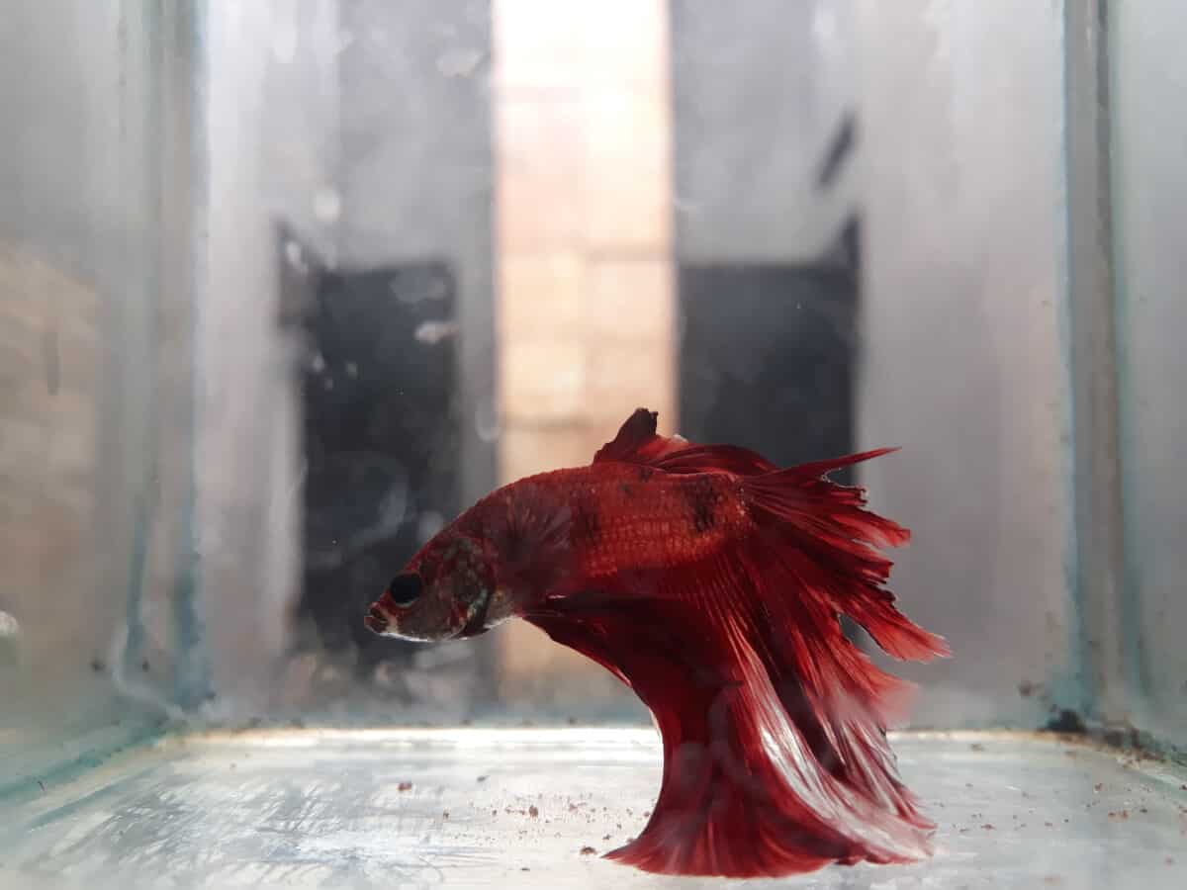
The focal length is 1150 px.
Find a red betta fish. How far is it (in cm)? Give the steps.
Location: (707, 641)
Endpoints: (512, 485), (931, 826)
Span in the image = sqrt((931 - 512)**2 + (826 - 485)**2) = 540 px
Real span ~ 5.6 cm
Depth = focal length * real span / span in the image = 1150 * 5.6 / 540 = 11.9 cm
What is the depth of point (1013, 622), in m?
0.179
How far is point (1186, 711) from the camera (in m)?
0.158
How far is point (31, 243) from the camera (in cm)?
15.3
